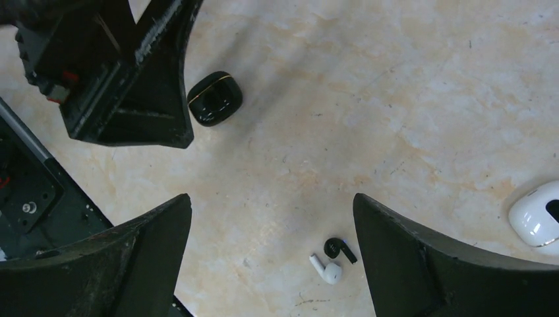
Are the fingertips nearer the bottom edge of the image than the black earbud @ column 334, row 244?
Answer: Nope.
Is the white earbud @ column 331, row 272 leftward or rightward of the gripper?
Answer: I'd say right.
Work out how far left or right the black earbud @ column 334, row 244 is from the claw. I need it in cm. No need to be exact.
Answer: My estimate is 5 cm right.
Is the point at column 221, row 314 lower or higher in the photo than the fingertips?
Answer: In the photo, the point at column 221, row 314 appears lower than the fingertips.
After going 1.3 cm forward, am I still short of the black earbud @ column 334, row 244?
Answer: Yep.
